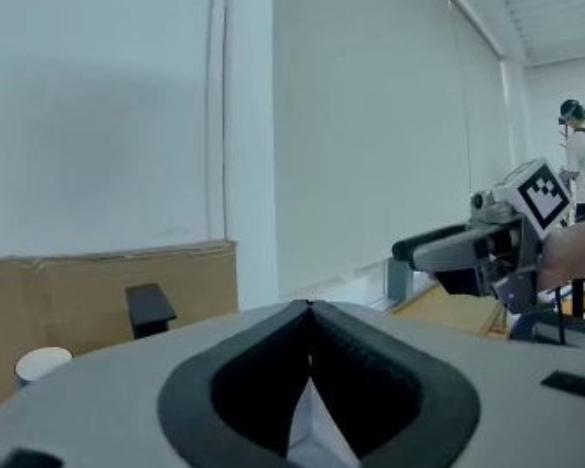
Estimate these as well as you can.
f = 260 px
Q: Between the spot at x=456, y=209 and the spot at x=542, y=290, what's closest to the camera?
A: The spot at x=542, y=290
Q: How far is the spot at x=232, y=6 from where the picture was taken?
A: 38.2 cm
Q: depth from camera for the spot at x=119, y=288
A: 36.9 cm
Q: Which is further off, the spot at x=470, y=81 or the spot at x=309, y=107?
A: The spot at x=470, y=81
Q: Next, the distance between the spot at x=470, y=81 and the spot at x=309, y=107.
A: 201.6 cm
